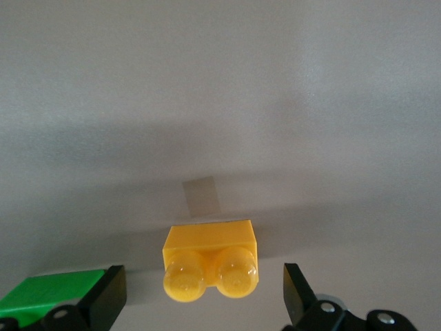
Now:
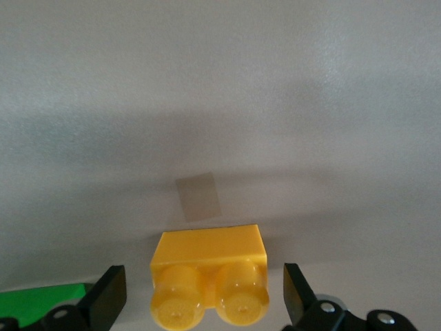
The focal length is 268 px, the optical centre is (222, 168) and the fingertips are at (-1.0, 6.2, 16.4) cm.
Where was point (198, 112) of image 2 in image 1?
[201, 126]
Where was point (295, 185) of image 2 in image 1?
[282, 187]
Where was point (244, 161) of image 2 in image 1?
[239, 167]
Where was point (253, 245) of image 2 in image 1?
[246, 235]
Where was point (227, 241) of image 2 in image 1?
[225, 232]
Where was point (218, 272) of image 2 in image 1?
[217, 255]
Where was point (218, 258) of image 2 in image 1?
[218, 245]
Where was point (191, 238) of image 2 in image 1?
[195, 230]
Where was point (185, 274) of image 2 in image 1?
[191, 257]
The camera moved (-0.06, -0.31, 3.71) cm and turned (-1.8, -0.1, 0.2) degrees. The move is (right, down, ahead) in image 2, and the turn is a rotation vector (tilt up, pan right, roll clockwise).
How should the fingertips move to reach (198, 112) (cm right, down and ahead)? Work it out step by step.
In image 1: (201, 126)
Lens distortion: small
Corrected for the turn = (201, 126) rotated by (1.8, 0.1, -0.2) degrees = (201, 117)
Shift in y = 117 - 112 = 5 px, too small to triangulate
Estimated depth ≈ 16.4 cm
Right of the camera = (x - centre x) · depth / focal length = (198 - 222) · 16.4 / 268 = -1.5 cm
Down from the camera = (y - centre y) · depth / focal length = (112 - 168) · 16.4 / 268 = -3.4 cm
From the fingertips = (right, down, depth) - fingertips = (-1.5, -3.4, 16.4) - (-1.0, 6.2, 16.4) = (-0.5, -9.6, 0.0) cm
Between the fingers? no
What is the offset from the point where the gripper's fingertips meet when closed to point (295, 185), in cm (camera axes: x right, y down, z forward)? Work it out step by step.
In image 1: (282, 187)
Lens distortion: small
Corrected for the turn = (282, 187) rotated by (1.8, 0.1, -0.2) degrees = (282, 178)
Shift in x = 282 - 295 = -13 px
Pixels from centre = 282 - 222 = 60 px
Depth = (focal length · move right - pixels from centre · move ahead) / shift = (268 · (-0.06) - 60 · 3.71) / (-13) = (-16.08 - 222.6) / (-13) = -238.68 / (-13) = 18.4 cm
Right of the camera = (x - centre x) · depth / focal length = (295 - 222) · 18.4 / 268 = 5.0 cm
Down from the camera = (y - centre y) · depth / focal length = (185 - 168) · 18.4 / 268 = 1.2 cm
From the fingertips = (right, down, depth) - fingertips = (5.0, 1.2, 18.4) - (-1.0, 6.2, 16.4) = (6.0, -5.0, 2.0) cm
Between the fingers? no
